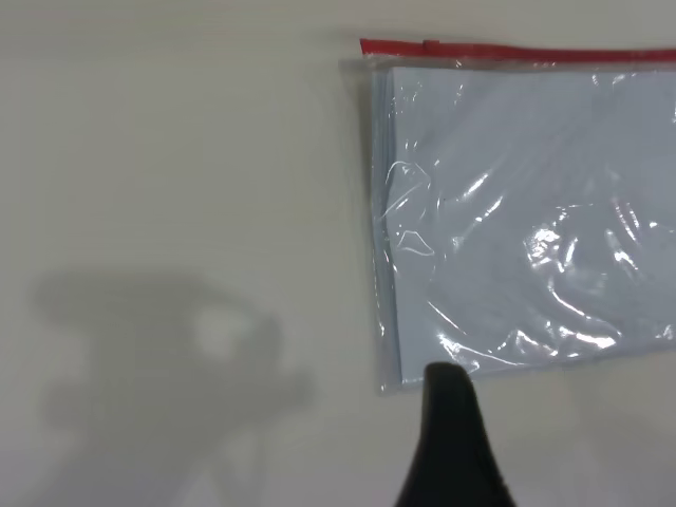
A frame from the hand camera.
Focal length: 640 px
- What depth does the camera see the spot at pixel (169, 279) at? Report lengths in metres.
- 0.419 metres
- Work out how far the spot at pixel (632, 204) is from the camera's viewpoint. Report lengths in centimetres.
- 50.7 centimetres
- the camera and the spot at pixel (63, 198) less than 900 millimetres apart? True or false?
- true
